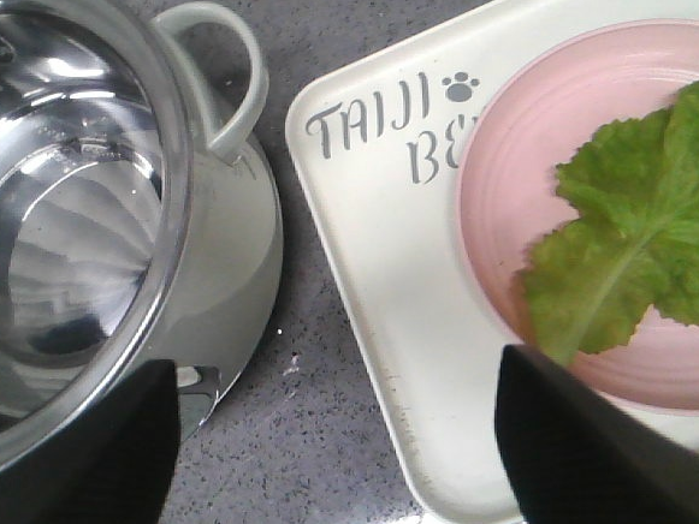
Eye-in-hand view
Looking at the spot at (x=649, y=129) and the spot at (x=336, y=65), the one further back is the spot at (x=336, y=65).
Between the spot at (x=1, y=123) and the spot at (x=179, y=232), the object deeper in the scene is the spot at (x=1, y=123).
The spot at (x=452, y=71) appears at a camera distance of 0.34 m.
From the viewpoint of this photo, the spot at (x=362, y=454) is 0.31 m away.
